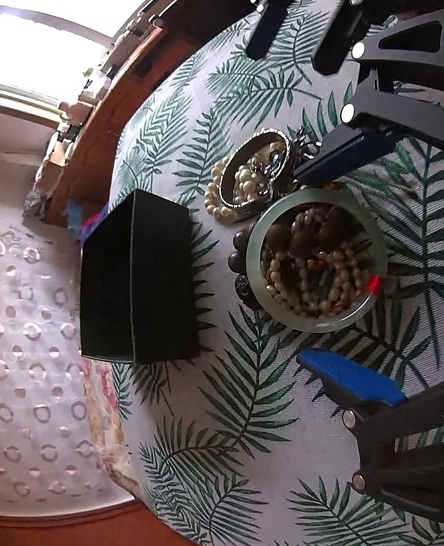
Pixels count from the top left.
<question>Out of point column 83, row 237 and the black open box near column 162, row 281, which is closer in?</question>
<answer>the black open box near column 162, row 281</answer>
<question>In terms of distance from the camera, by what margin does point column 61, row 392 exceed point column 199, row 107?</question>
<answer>1191 millimeters</answer>
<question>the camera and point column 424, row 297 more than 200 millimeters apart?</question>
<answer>no</answer>
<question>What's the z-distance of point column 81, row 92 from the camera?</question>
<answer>1054 millimeters</answer>
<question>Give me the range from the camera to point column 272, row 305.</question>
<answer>120 millimeters</answer>
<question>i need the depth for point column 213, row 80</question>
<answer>230 millimeters</answer>
